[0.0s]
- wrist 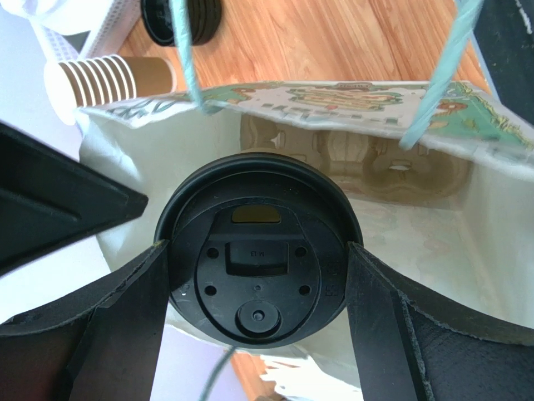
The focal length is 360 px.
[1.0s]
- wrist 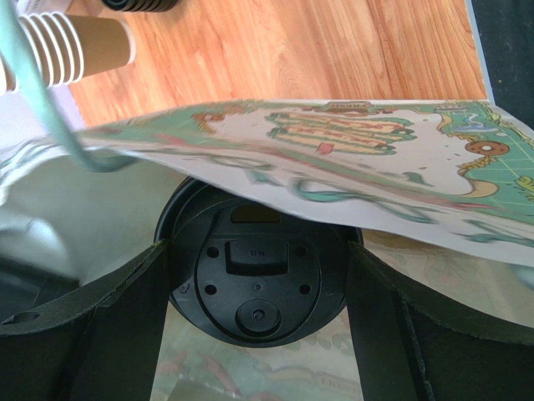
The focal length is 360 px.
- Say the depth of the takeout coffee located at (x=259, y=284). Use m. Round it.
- Close to 0.14 m.
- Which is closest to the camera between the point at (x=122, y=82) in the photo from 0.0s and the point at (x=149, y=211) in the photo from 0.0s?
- The point at (x=149, y=211) in the photo from 0.0s, by the look of it.
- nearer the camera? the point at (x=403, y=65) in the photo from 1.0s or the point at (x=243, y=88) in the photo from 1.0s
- The point at (x=403, y=65) in the photo from 1.0s, it seems.
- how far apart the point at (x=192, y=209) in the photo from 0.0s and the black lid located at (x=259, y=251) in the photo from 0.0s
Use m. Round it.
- I'd say 0.03 m.
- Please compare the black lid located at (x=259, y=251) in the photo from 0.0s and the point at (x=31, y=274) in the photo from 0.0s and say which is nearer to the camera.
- The black lid located at (x=259, y=251) in the photo from 0.0s sits closer.
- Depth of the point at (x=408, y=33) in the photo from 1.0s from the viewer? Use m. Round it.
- The camera is 0.29 m from the point at (x=408, y=33) in the photo from 1.0s.
